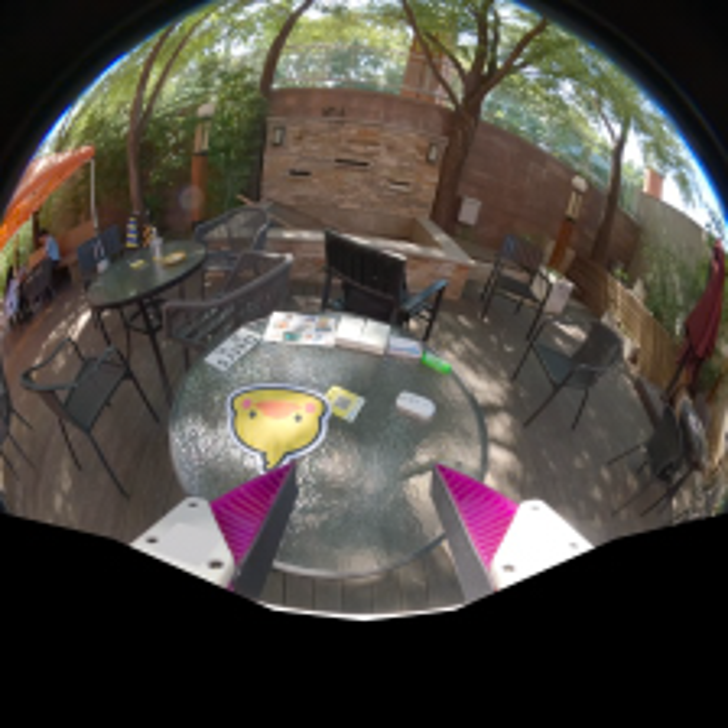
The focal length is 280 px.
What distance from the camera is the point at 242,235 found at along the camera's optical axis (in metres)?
2.372

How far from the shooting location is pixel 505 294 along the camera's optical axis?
3.301 m

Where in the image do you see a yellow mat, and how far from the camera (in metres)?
[281,414], 0.618 metres

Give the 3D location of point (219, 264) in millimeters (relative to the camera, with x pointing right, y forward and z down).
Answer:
(-1078, 1827, -730)

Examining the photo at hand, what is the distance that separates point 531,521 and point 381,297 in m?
1.321

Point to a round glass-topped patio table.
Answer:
(375,456)

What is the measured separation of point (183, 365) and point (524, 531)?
6.552 feet

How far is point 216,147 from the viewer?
7.652ft

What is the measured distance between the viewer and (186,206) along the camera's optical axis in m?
2.930

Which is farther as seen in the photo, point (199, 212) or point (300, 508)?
point (199, 212)

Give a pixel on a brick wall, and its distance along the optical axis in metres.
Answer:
(359, 147), 3.173 metres

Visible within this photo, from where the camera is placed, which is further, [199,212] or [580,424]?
[199,212]

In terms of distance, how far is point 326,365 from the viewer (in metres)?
0.765

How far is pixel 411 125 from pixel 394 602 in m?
4.894

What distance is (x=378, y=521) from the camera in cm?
47.0

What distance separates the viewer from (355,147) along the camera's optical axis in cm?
317.2

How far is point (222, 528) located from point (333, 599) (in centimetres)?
114.0

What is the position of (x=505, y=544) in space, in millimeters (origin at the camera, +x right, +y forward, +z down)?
(48, 73, 62)

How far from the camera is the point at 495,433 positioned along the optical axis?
1.614 metres

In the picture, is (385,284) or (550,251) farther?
(550,251)
